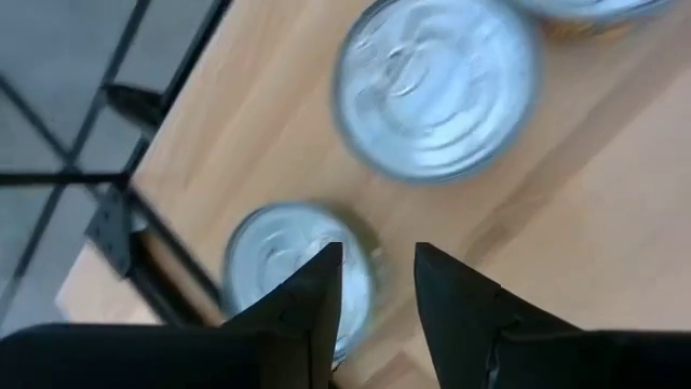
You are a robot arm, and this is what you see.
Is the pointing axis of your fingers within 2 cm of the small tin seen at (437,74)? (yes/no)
No.
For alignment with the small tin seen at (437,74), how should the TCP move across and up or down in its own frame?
Right 3 cm / up 5 cm.
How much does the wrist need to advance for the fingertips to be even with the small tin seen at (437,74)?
Approx. 6 cm.
